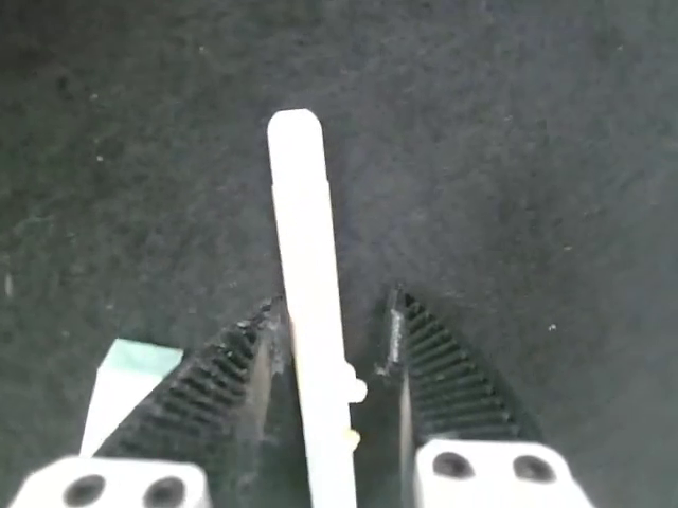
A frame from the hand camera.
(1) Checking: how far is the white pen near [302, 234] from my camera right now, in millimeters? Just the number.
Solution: 113
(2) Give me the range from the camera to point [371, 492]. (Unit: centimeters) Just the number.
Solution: 14.0
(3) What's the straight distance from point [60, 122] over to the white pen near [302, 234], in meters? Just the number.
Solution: 0.057
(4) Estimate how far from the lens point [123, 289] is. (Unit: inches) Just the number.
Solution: 4.5
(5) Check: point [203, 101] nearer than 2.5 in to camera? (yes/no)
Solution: No.
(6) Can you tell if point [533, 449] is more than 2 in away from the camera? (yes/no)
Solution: Yes.
